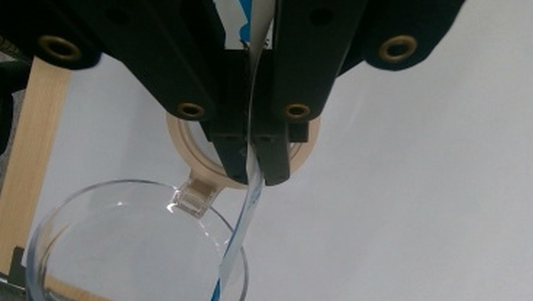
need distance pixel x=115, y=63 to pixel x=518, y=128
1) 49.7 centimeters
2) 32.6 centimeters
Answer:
2) 32.6 centimeters
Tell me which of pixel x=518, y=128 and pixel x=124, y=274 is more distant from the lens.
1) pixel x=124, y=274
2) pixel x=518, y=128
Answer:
1) pixel x=124, y=274
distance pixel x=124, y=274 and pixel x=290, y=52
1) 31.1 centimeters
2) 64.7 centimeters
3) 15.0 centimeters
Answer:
1) 31.1 centimeters
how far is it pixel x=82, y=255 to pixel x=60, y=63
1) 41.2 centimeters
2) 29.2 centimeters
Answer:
2) 29.2 centimeters
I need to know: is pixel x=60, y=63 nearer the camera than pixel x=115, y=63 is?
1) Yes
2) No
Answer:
1) Yes
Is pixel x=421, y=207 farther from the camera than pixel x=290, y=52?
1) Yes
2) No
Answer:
1) Yes
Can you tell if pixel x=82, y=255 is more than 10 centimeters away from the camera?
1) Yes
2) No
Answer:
1) Yes
